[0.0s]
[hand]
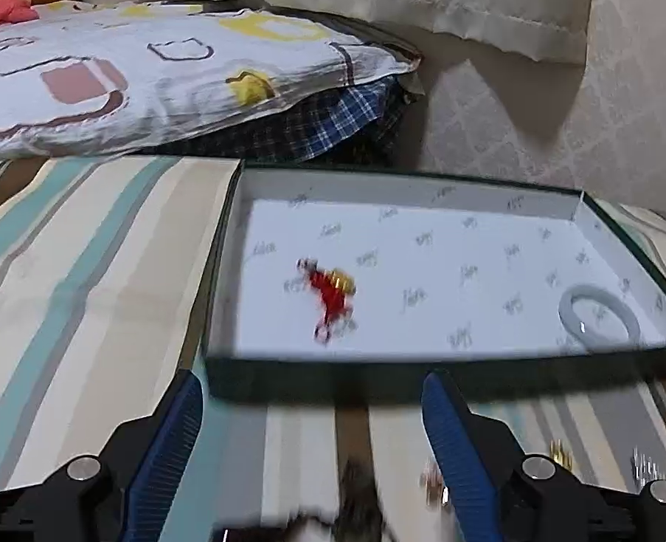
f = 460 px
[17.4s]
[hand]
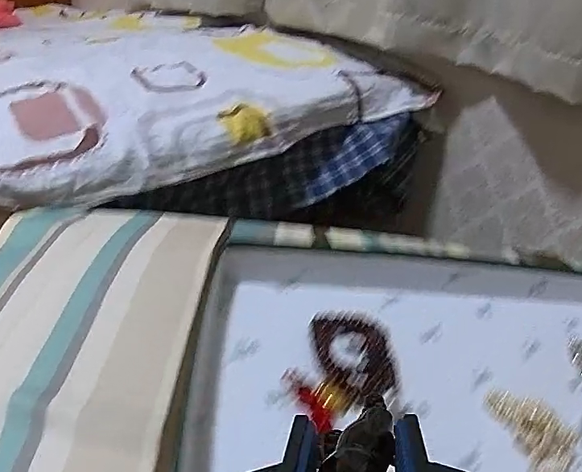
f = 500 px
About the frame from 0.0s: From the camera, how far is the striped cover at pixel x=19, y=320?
22.6 cm.

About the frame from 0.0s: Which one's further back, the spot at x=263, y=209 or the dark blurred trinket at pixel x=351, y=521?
The spot at x=263, y=209.

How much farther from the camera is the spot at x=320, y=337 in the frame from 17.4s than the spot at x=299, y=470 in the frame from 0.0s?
12.2 cm.

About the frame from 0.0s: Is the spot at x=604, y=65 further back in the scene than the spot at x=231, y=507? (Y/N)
Y.

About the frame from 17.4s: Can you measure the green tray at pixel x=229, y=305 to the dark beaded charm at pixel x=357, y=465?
23.6 cm.

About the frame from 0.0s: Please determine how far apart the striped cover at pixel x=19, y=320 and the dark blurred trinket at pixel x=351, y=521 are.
21.8 cm.

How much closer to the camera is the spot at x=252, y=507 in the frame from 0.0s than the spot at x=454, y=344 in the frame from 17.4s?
14.7 cm.

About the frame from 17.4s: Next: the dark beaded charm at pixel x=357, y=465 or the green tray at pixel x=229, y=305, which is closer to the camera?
The dark beaded charm.

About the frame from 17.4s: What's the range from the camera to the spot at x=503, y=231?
96.7 cm.

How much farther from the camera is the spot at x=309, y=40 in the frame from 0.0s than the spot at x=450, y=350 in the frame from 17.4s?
54.1 cm.

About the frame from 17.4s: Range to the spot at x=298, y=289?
35.6 cm.

